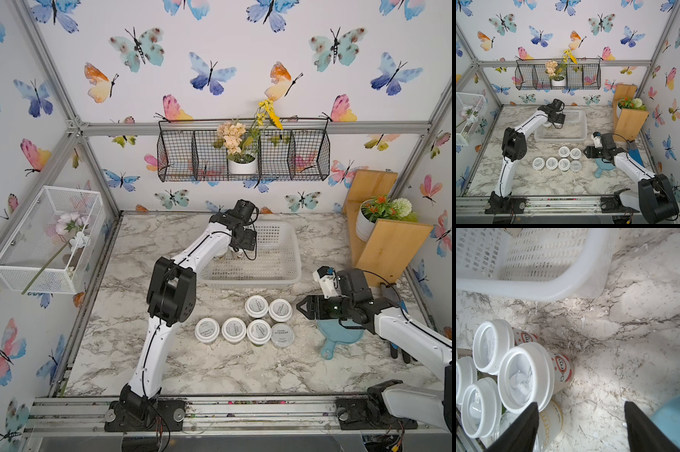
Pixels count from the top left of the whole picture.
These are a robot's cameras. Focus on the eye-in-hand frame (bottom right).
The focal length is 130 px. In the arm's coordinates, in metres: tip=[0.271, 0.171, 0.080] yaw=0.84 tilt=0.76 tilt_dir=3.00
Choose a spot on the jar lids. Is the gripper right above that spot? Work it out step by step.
Jar lids: pixel (524, 375)
Going straight down, the gripper lands at: (606, 390)
Error right in the picture ≈ -0.080 m
Error up in the picture ≈ 0.018 m
Picture right, in the arm's axes = (cos(yaw), sin(yaw)) = (cos(0.84), sin(0.84)) = (0.667, 0.745)
Picture up, in the arm's axes = (-sin(yaw), cos(yaw)) = (-0.745, 0.667)
Move = error right * picture right + error up * picture up = -0.080 * (0.667, 0.745) + 0.018 * (-0.745, 0.667) = (-0.067, -0.048) m
New position = tip + move = (0.271, 0.171) + (-0.067, -0.048) = (0.204, 0.123) m
Length of the move = sqrt((-0.067)^2 + (-0.048)^2) = 0.082 m
Lined up (within 0.02 m)? 0.082 >= 0.02, so no
